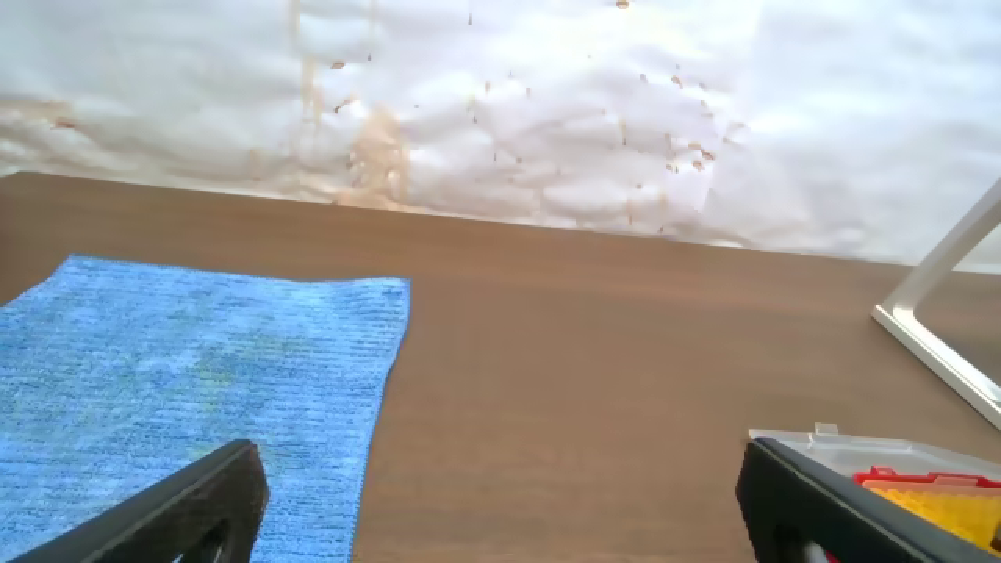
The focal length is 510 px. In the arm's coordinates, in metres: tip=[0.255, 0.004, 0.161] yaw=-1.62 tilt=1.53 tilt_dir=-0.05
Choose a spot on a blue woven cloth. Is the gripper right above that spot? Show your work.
Blue woven cloth: pixel (168, 360)
Spot straight below the gripper: below the picture
Error right in the picture ~ -0.218 m
Error up in the picture ~ 0.199 m
Picture right, in the arm's axes = (cos(yaw), sin(yaw)) = (cos(-1.62), sin(-1.62)) = (-0.049, -0.999)
Picture up, in the arm's axes = (-sin(yaw), cos(yaw)) = (0.999, -0.049)
Move = error right * picture right + error up * picture up = -0.218 * (-0.049, -0.999) + 0.199 * (0.999, -0.049) = (0.209, 0.208) m
Goal = tip + move = (0.255, 0.004) + (0.209, 0.208) = (0.464, 0.212) m
Distance to move = sqrt(0.209**2 + 0.208**2) = 0.295 m
Lined up (within 0.02 m)? 0.295 >= 0.02, so no
